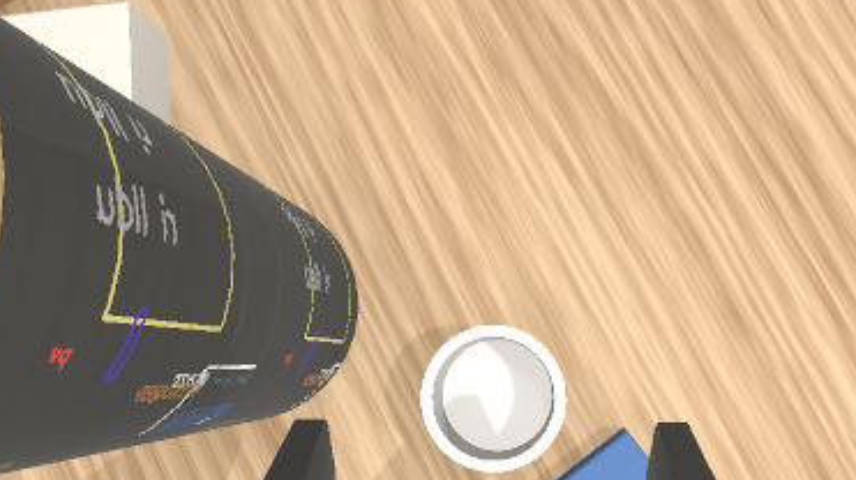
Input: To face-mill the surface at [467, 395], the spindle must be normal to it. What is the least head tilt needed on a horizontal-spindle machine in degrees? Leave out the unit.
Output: 90
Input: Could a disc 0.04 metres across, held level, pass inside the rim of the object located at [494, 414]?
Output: Nope.
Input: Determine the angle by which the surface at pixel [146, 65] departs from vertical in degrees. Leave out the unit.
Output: 0
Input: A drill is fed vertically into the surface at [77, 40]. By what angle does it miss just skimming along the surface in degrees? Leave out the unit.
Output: 90
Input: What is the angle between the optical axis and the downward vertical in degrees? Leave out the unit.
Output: 12
